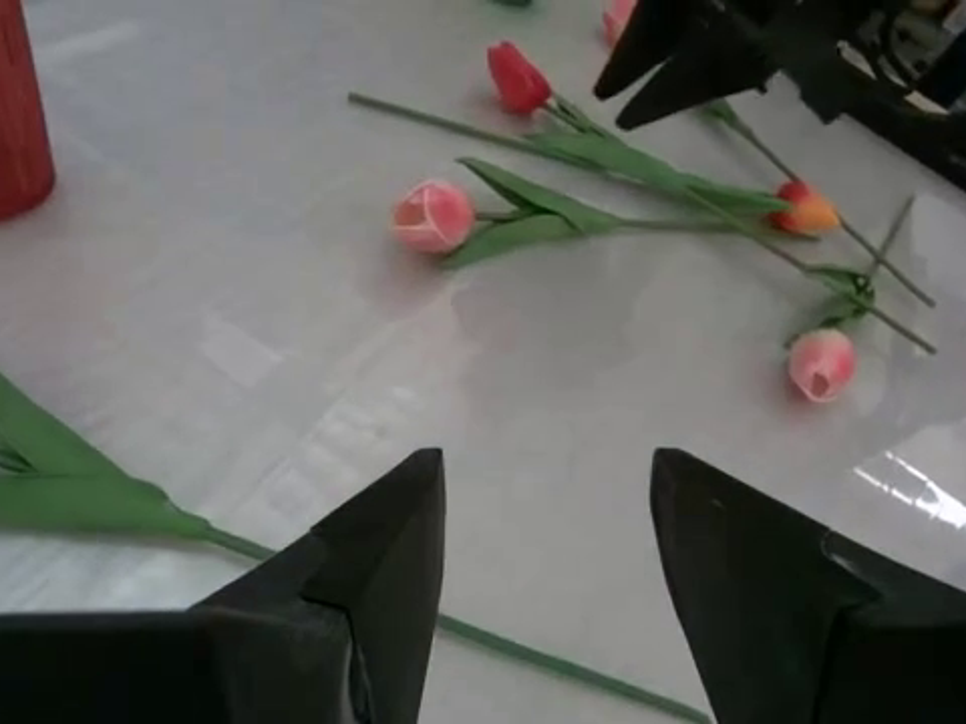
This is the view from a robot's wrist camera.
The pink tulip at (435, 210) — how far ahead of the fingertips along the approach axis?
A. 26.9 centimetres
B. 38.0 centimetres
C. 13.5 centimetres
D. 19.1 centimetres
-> D
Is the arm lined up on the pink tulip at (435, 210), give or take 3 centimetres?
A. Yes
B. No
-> B
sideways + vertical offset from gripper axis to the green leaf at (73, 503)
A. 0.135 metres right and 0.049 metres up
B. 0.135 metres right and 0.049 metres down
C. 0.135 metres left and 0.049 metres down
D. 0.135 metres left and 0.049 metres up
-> C
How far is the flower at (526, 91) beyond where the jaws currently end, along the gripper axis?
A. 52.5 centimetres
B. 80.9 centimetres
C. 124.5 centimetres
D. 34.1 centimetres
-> D
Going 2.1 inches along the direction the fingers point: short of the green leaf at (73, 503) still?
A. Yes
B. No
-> A
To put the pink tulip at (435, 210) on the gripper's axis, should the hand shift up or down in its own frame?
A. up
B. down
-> A
